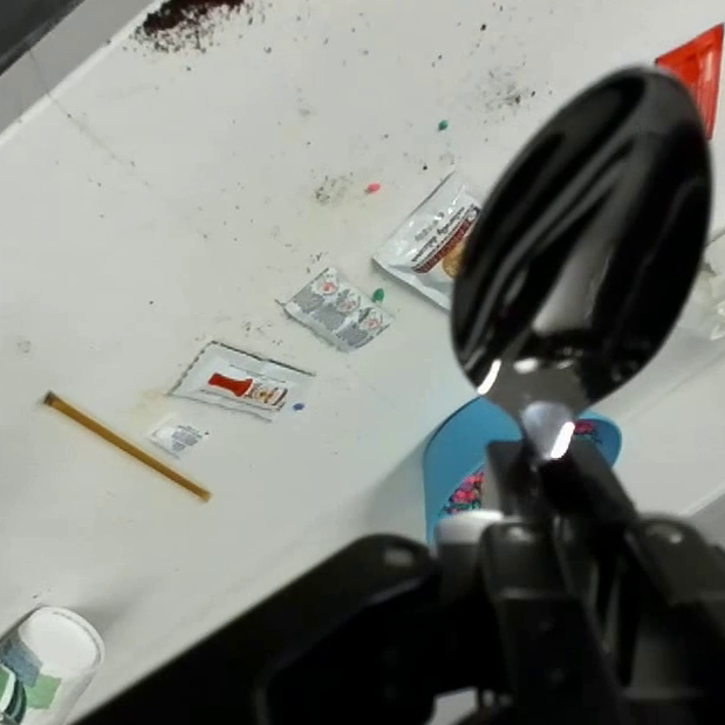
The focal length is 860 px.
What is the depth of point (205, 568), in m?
0.66
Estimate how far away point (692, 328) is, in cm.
66.2
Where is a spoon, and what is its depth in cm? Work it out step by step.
Pixel: (588, 238)
Edges: (471, 379), (702, 127)
Size in pixels = sqrt((702 - 471)^2 + (379 - 127)^2) = 342 px
Real size: about 6.0 cm
Depth = focal length * real size / size in pixels = 860 * 6.0 / 342 = 15.1 cm
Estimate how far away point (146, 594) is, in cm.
65.6
